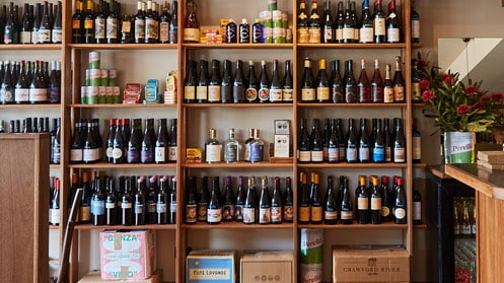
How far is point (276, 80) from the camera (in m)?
3.596
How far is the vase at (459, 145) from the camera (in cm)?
339.6
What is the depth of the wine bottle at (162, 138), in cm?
360.2
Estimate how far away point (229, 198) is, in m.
3.652
